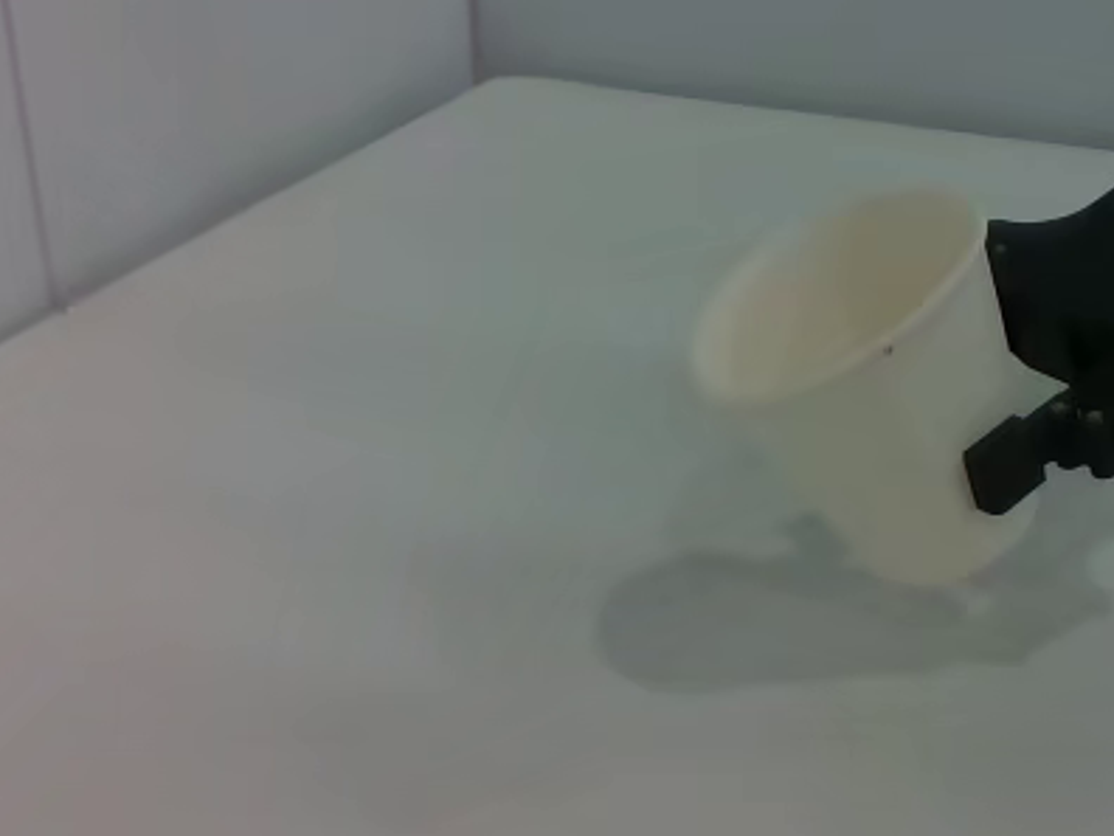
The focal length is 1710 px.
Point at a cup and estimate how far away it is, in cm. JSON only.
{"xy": [865, 372], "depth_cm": 38.6}
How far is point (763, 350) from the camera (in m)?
0.431
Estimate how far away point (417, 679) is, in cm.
43.3
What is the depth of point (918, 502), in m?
0.411
